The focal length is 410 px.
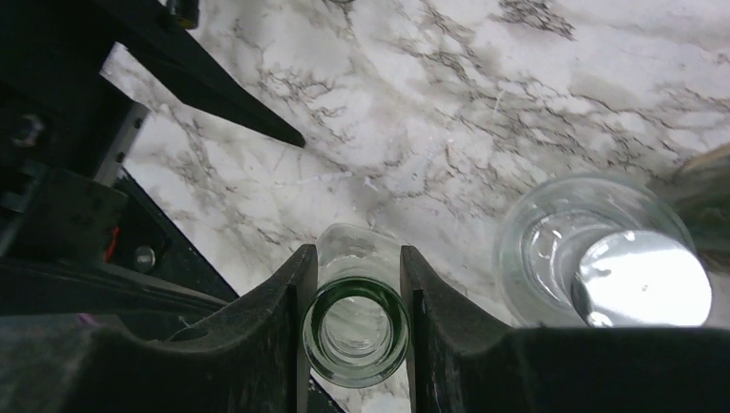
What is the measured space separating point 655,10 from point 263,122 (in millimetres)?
315

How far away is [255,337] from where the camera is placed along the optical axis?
7.3 centimetres

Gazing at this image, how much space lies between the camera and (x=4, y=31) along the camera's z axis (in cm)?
13.9

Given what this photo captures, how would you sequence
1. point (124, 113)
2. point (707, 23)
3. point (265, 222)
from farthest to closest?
point (265, 222) > point (707, 23) > point (124, 113)

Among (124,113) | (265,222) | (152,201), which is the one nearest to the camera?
(124,113)

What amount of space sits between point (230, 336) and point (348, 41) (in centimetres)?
37.8

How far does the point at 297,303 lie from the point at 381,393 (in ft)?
0.984

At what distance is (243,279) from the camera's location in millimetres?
428

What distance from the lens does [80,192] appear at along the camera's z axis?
186mm

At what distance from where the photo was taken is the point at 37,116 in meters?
0.168

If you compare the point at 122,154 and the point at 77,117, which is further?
the point at 122,154

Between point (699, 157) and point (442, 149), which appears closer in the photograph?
point (699, 157)

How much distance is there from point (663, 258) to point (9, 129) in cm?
22.6

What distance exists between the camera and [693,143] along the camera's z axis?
29.6 cm

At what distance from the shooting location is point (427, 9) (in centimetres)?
37.6

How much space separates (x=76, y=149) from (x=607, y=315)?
224 millimetres

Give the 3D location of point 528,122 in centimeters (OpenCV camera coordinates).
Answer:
(13.6, -7.0, 33.8)

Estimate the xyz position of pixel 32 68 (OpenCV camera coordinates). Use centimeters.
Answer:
(-12.0, -5.0, 15.1)

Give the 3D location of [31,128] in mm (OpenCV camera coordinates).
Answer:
(-134, -31, 168)

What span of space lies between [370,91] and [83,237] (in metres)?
0.269

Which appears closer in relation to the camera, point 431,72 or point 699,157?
point 699,157

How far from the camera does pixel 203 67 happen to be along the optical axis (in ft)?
0.597

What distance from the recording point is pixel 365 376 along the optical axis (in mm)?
132
